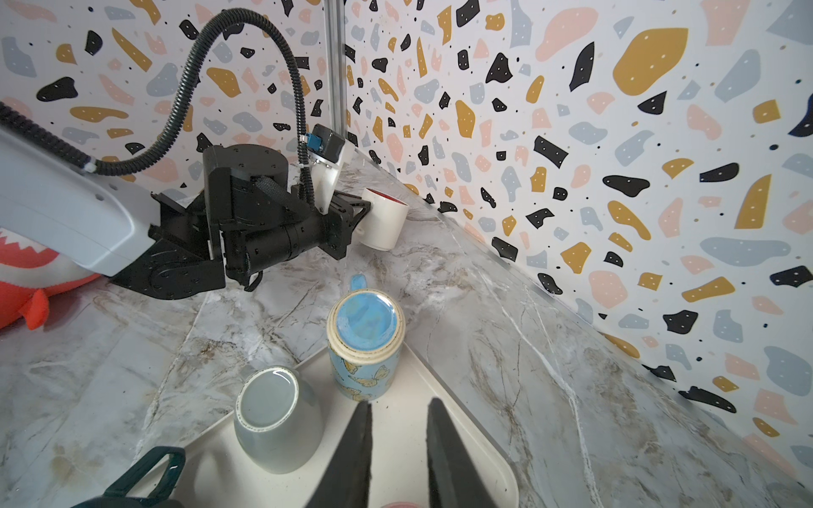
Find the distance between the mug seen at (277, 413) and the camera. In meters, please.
0.249 metres.
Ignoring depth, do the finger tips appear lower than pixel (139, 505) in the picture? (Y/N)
N.
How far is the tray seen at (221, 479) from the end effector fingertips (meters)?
0.320 metres.
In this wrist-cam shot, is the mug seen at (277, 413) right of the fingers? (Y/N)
N.
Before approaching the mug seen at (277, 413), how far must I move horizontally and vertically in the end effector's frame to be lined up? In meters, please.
0.109 metres to the left / 0.141 metres down.
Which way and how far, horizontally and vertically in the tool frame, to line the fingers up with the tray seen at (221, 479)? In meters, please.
0.186 metres to the left / 0.239 metres down.
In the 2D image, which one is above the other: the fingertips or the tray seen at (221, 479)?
The fingertips.
